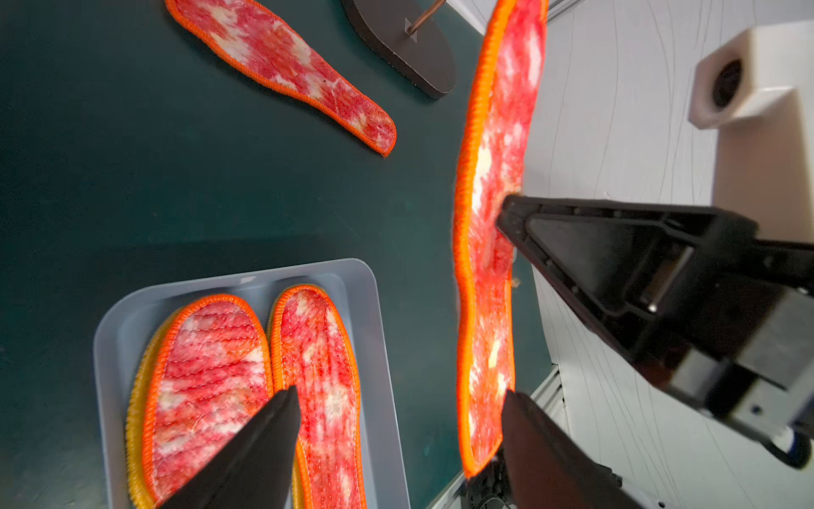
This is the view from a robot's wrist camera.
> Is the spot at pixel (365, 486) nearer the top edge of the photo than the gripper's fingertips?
no
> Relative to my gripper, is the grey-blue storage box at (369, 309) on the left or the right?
left
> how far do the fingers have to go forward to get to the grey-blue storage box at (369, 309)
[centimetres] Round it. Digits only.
16
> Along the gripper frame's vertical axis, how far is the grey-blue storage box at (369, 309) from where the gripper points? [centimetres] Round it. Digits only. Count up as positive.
-9
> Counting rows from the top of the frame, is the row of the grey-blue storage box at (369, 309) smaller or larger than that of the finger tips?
smaller
